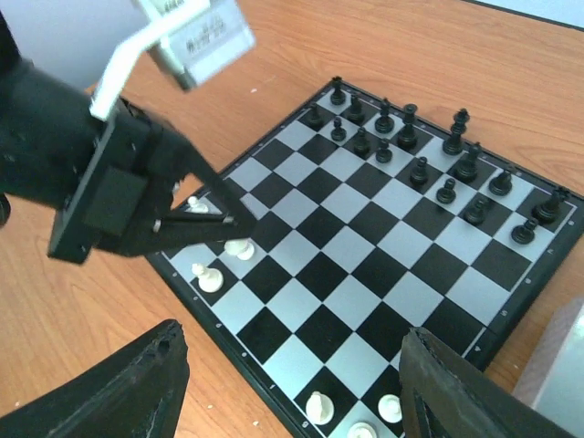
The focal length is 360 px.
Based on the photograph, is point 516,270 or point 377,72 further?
point 377,72

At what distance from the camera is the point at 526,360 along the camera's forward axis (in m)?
0.24

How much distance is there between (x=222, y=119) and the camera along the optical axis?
1.407ft

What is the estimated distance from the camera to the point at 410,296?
0.26m

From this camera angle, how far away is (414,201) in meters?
0.31

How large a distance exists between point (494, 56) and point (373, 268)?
310 millimetres

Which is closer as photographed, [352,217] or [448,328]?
[448,328]

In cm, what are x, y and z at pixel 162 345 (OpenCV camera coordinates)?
(-2.8, 2.8, 7.7)

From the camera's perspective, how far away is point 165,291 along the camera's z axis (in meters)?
0.32

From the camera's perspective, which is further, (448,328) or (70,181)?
(448,328)

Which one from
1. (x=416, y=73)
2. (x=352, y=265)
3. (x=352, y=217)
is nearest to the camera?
(x=352, y=265)

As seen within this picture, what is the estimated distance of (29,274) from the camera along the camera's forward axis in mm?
355

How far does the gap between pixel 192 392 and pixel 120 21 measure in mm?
560

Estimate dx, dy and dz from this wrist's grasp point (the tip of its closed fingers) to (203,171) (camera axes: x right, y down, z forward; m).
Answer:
(-0.046, -0.056, 0.084)

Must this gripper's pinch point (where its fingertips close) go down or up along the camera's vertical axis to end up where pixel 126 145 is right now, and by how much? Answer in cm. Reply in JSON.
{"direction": "up", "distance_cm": 6.0}

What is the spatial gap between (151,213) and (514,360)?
254 millimetres

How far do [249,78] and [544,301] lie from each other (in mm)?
396

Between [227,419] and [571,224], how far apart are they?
298mm

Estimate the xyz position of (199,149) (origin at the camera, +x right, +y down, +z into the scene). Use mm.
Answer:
(-105, -78, 408)

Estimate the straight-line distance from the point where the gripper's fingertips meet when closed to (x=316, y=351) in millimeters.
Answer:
172

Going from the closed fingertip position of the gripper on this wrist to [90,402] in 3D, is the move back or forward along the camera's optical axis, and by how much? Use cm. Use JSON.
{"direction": "back", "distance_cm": 4.2}

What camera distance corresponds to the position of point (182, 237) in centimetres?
19.2

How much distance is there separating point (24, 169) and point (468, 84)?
412mm

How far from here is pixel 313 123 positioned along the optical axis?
371 mm

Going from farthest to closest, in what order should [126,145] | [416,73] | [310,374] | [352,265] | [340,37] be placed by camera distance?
[340,37], [416,73], [352,265], [310,374], [126,145]

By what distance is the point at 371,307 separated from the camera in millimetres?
264

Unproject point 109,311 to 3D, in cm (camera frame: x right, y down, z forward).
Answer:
(-16.4, 8.4, 31.8)
